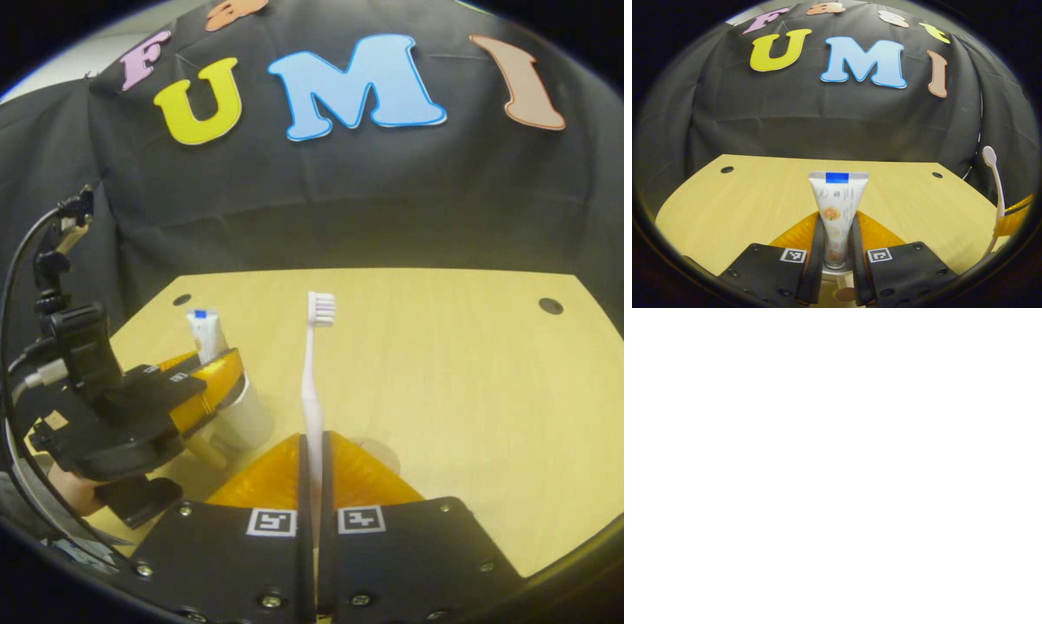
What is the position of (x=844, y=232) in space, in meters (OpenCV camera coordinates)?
(0.006, 0.080, 0.104)

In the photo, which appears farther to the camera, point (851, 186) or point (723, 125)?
point (723, 125)

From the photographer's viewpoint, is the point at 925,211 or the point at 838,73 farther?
the point at 838,73

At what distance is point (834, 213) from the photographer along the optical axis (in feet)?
0.34

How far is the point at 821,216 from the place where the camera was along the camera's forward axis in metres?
0.11

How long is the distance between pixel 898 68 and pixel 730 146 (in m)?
1.01

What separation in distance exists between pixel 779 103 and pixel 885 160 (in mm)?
596

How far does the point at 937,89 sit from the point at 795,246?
80.4cm

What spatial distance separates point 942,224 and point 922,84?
67.8 centimetres

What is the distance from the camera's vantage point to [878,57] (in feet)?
1.53

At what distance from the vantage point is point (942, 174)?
533 mm

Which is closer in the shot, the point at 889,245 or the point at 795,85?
the point at 889,245

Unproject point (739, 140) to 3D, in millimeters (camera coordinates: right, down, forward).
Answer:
(-527, -88, 604)

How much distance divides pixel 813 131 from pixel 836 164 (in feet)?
0.63

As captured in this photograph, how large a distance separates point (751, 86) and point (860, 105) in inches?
21.84

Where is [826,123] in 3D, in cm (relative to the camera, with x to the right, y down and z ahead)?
(-4.8, -15.2, 59.2)

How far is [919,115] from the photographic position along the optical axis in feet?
1.84

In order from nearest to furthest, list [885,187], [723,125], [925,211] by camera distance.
[925,211] → [885,187] → [723,125]

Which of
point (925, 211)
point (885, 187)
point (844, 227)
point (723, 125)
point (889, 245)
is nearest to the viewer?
point (889, 245)

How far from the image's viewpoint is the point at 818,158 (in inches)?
25.44

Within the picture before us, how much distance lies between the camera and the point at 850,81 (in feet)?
1.73

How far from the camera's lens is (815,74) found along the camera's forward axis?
1.682ft

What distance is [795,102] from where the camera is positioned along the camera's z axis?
554 millimetres
